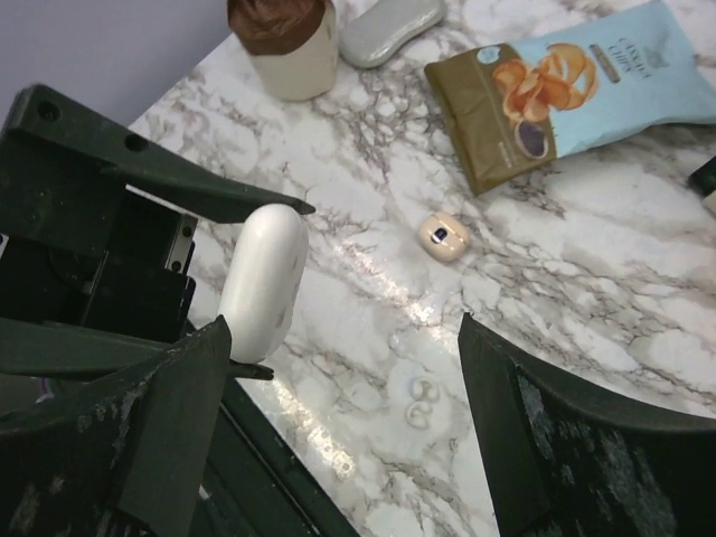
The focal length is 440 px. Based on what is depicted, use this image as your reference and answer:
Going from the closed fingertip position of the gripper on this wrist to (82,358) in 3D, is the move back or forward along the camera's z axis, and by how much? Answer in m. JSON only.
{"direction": "forward", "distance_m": 0.023}

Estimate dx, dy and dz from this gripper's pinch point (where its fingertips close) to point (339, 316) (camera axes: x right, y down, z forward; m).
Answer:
(-0.018, 0.030, 0.339)

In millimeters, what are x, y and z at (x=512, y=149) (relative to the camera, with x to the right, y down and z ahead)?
(161, -129, 465)

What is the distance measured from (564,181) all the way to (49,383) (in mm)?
649

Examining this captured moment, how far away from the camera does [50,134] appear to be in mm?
176

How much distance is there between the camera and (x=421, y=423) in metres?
0.428

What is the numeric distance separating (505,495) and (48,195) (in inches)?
8.11

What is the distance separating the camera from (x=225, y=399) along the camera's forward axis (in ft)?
1.592

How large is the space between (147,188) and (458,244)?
1.076 feet

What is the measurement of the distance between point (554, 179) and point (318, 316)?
0.304 metres

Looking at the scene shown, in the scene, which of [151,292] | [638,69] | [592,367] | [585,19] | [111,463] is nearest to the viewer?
[111,463]

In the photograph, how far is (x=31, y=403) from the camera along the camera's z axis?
529 millimetres

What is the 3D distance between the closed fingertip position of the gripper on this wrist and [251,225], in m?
0.060

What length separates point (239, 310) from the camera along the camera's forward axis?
170mm

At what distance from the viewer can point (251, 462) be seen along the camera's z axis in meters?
0.457

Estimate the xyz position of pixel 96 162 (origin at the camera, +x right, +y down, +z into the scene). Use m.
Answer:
(-0.118, -0.048, 0.195)

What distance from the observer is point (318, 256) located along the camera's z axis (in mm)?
516

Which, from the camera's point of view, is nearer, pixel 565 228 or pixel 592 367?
pixel 592 367

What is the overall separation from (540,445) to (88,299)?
20.2cm

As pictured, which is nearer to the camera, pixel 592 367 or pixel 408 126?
pixel 592 367

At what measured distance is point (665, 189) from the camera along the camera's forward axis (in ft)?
1.503

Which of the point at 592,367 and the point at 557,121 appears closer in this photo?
the point at 592,367

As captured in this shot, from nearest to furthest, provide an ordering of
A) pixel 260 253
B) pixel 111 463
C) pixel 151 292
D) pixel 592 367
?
pixel 111 463 → pixel 260 253 → pixel 151 292 → pixel 592 367

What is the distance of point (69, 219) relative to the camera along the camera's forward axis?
0.633 feet

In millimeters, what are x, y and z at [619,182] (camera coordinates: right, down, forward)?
(279, -95, 470)

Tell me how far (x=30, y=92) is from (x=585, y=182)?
0.486 m

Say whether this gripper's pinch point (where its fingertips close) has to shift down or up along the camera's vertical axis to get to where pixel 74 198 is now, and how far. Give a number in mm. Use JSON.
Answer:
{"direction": "up", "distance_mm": 52}
